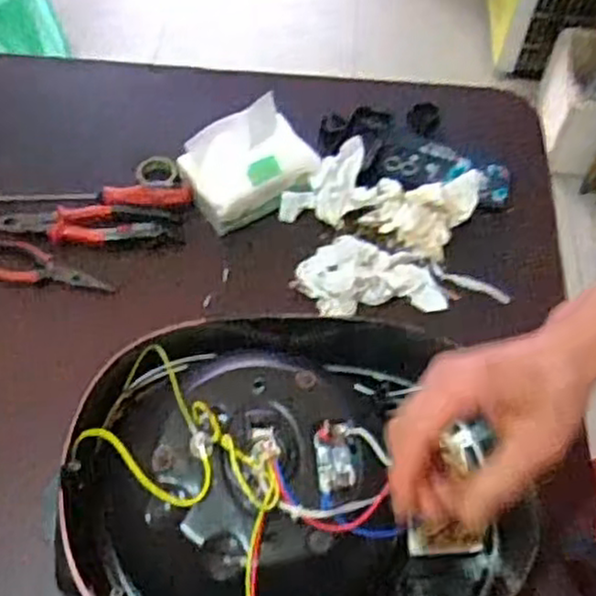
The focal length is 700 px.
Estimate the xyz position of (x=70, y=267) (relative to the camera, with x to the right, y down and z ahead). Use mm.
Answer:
(-246, -32, 780)

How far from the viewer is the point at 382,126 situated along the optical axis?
2.997 ft

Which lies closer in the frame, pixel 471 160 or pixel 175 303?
pixel 175 303

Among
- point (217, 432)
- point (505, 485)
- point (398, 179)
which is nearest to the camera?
point (505, 485)

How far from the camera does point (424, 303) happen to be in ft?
2.571

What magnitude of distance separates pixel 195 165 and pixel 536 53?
1.555m

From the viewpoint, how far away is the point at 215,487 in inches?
18.49

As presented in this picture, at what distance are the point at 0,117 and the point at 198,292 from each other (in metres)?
0.426

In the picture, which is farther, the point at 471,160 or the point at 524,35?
the point at 524,35

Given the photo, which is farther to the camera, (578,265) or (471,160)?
(578,265)

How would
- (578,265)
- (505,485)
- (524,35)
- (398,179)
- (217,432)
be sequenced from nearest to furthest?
(505,485), (217,432), (398,179), (578,265), (524,35)

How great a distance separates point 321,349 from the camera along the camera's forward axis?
63.7 centimetres

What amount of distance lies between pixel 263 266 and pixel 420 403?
1.391ft

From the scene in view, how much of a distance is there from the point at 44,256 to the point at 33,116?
30.4cm

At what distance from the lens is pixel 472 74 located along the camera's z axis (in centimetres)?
265.8

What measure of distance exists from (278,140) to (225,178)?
8.6 centimetres

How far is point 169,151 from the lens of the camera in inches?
40.71

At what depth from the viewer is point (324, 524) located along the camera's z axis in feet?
1.470

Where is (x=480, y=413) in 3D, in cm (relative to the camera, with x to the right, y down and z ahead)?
(10.1, 6.4, 38.0)

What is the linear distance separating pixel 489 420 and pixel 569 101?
164.6cm

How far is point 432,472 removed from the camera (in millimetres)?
384

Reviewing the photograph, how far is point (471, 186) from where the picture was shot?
0.855m

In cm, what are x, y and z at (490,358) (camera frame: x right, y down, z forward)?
(11.2, 3.6, 40.4)
